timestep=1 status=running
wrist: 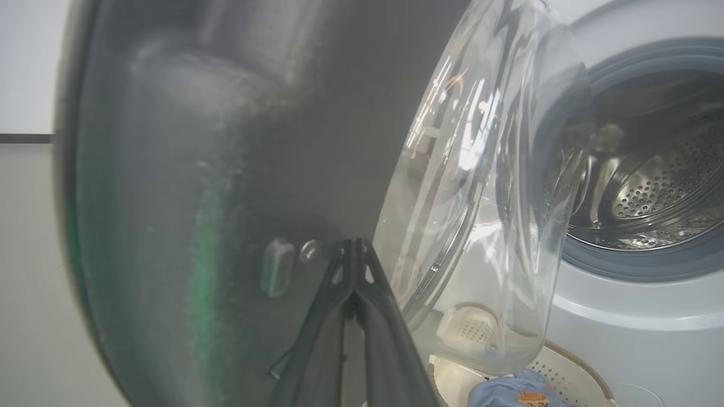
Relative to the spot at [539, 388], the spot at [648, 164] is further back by 12cm.
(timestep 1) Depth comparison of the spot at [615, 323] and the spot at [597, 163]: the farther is the spot at [597, 163].
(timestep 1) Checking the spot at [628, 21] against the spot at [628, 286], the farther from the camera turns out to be the spot at [628, 286].
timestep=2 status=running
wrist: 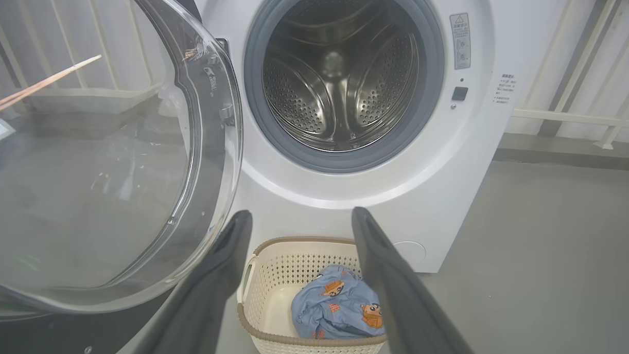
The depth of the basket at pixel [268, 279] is 57cm.
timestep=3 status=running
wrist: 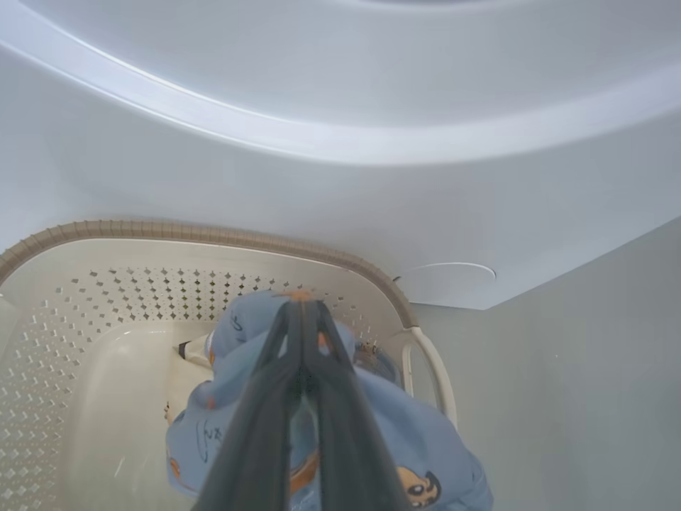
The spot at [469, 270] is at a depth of 35cm.
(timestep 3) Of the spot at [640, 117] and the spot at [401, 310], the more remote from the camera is the spot at [401, 310].
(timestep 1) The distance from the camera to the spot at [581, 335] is 46cm.
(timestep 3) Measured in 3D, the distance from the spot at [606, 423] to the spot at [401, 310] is 39cm.
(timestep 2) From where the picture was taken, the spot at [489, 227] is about 83cm away.
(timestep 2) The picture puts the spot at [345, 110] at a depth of 47cm.
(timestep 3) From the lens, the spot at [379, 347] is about 27cm away.
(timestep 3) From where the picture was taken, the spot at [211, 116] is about 17cm away.
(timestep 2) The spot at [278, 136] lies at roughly 47cm from the camera.
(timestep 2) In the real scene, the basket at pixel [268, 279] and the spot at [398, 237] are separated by 30cm, point to point.
